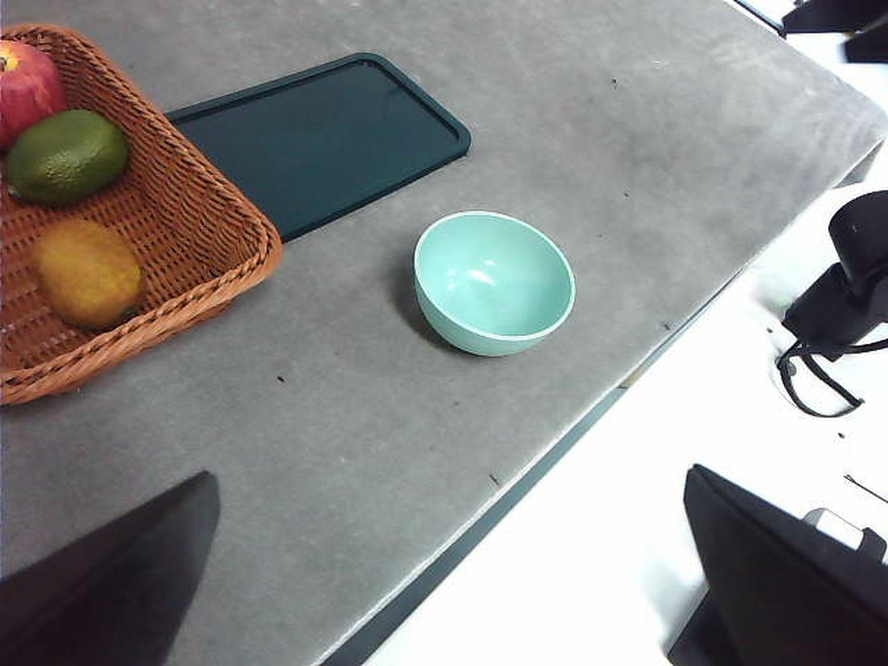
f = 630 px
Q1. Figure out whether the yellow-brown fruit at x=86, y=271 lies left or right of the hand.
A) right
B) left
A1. B) left

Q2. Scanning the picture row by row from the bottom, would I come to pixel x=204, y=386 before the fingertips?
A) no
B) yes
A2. A) no

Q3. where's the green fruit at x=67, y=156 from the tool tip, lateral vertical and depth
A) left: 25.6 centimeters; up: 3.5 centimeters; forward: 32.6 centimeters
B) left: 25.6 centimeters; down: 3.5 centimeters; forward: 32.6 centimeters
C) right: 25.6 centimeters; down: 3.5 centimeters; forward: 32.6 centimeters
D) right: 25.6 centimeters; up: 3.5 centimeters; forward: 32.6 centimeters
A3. A) left: 25.6 centimeters; up: 3.5 centimeters; forward: 32.6 centimeters

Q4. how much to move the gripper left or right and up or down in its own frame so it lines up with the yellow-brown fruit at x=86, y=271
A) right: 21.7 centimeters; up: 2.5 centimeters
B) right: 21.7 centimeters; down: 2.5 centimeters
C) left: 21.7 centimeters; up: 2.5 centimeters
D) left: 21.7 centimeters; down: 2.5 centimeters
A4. D) left: 21.7 centimeters; down: 2.5 centimeters

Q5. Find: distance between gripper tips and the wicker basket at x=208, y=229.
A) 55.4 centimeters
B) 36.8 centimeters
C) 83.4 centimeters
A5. B) 36.8 centimeters

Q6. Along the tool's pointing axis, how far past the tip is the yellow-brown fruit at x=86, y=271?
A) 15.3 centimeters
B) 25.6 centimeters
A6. B) 25.6 centimeters

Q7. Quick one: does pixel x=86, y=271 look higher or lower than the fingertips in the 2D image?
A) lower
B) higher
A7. B) higher

